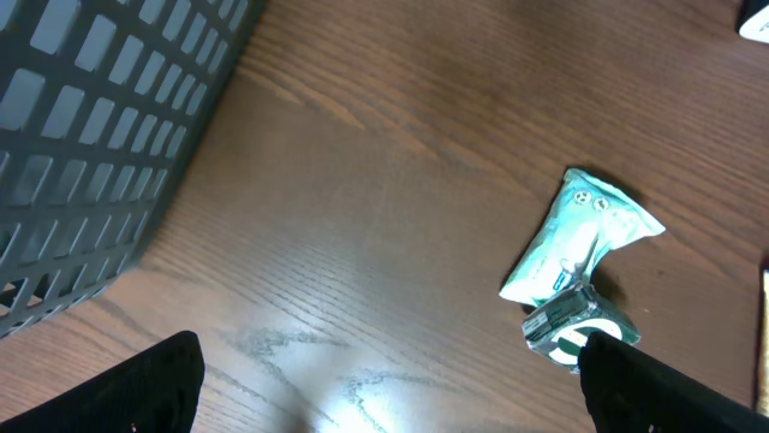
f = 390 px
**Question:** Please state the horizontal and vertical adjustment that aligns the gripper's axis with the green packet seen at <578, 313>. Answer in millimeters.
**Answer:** 143 to the right; 119 down

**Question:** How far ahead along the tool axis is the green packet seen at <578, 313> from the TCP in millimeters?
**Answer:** 158

